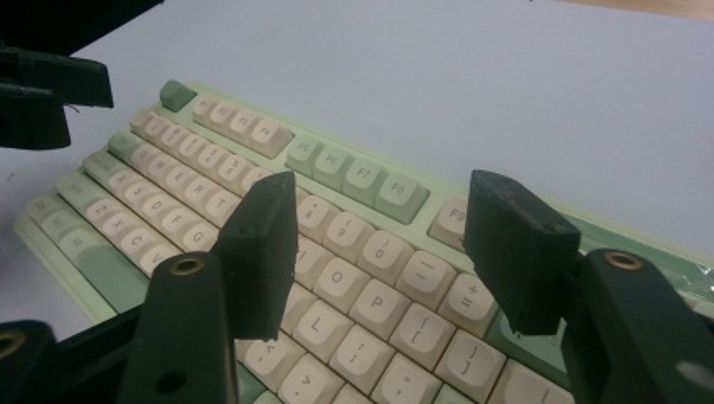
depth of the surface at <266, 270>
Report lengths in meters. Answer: Roughly 0.075 meters from the viewpoint.
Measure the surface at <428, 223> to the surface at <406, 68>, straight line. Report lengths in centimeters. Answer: It's about 16.4 centimeters.
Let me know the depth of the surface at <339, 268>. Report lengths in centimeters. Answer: Around 14.8 centimeters.
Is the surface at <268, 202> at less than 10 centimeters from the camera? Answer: yes
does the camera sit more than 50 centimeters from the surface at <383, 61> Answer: no
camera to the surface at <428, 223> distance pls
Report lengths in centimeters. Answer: 15.7 centimeters, roughly.
